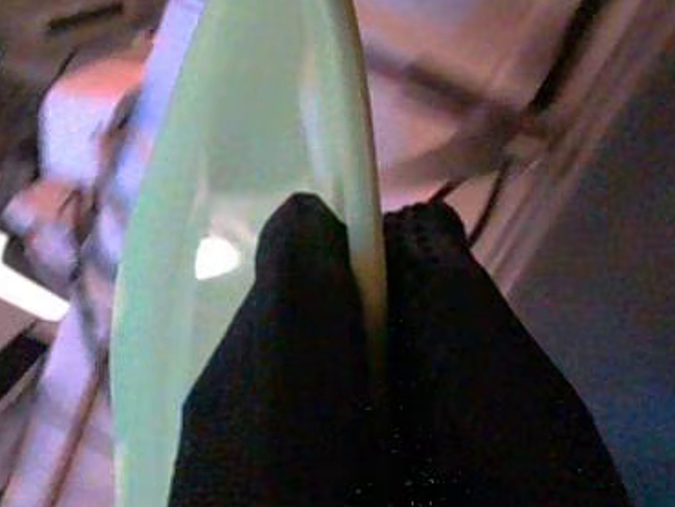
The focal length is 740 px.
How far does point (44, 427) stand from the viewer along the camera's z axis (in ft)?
2.001

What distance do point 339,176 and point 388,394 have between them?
0.084 feet

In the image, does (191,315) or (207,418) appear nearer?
(207,418)

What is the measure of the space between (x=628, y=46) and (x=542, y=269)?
11.7 cm

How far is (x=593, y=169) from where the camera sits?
13.91 inches

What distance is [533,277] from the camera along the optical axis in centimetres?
38.2

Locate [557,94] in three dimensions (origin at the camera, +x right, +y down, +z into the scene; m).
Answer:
(0.125, -0.092, 0.415)

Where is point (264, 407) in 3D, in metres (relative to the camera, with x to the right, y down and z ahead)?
(-0.006, 0.013, 0.064)

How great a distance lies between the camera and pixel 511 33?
428 mm

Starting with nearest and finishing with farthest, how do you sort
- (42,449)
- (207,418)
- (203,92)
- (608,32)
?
(207,418) → (203,92) → (608,32) → (42,449)

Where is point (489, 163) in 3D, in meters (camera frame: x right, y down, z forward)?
(0.078, -0.047, 0.377)

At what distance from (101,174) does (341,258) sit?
421 mm

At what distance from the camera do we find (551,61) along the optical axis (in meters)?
0.424

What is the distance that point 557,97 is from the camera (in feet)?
1.351

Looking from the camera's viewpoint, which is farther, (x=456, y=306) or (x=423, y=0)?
(x=423, y=0)

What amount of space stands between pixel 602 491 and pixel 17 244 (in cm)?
55.5

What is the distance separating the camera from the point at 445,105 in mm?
397

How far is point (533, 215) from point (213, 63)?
9.00 inches

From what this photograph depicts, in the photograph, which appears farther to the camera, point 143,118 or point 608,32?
point 143,118

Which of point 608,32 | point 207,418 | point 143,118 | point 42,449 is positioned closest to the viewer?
point 207,418

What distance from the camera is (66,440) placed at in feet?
2.009

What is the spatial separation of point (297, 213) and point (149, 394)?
0.566ft

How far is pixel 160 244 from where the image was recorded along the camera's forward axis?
23.6 centimetres
